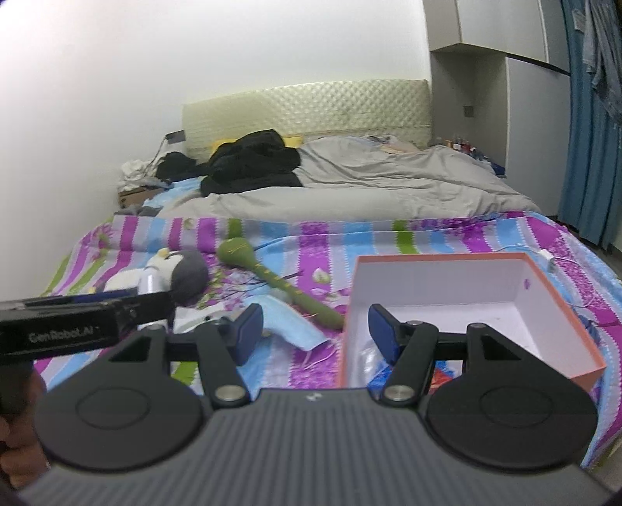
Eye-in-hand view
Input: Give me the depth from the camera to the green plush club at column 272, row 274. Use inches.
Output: It's about 25.6 in away.
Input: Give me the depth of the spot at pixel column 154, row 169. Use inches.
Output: It's about 71.8 in away.
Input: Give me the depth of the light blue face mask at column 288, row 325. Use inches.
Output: It's about 19.3 in away.
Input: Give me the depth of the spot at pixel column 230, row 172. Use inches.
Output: It's about 46.4 in away.
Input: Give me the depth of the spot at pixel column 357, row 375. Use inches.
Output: It's about 15.8 in away.
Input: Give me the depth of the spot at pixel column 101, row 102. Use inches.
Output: It's about 55.9 in away.
